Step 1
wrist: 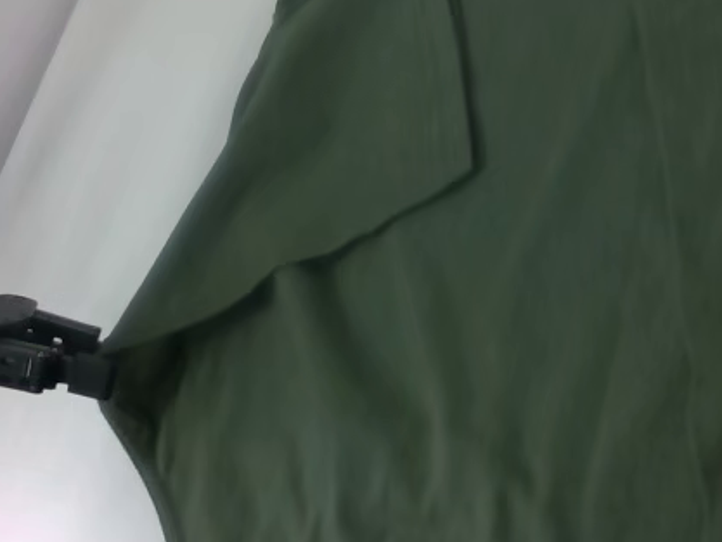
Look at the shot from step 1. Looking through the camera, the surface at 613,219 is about 13 inches away.
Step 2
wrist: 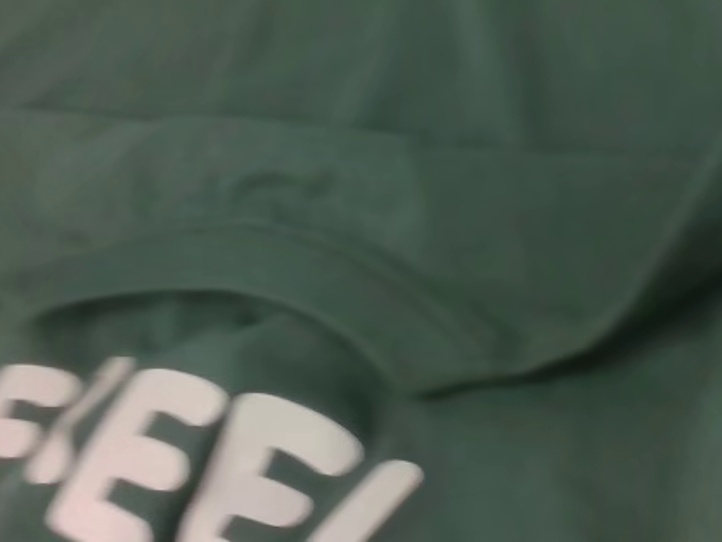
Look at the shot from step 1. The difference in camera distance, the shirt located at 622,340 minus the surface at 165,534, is -6 inches.
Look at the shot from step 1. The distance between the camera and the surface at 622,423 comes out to 12 inches.
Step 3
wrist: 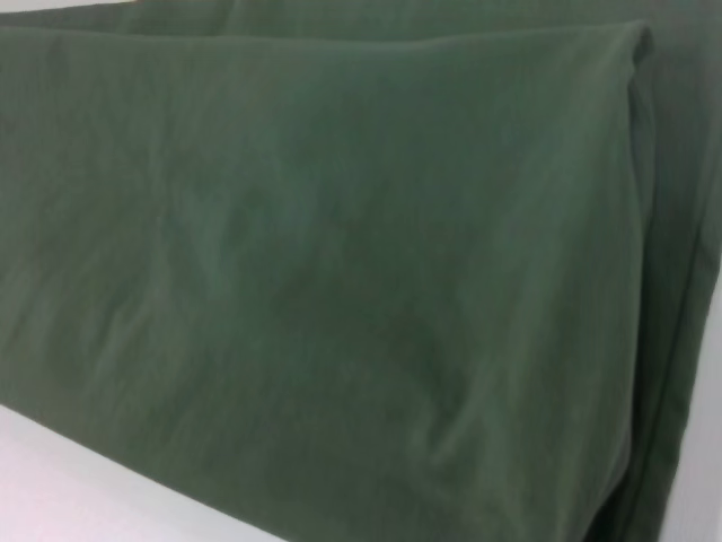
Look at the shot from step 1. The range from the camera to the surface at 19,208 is 31 inches.
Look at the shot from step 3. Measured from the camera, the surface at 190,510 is 10 inches away.
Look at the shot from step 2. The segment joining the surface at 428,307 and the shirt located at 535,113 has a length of 3 inches.
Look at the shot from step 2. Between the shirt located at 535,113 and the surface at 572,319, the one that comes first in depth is the surface at 572,319.
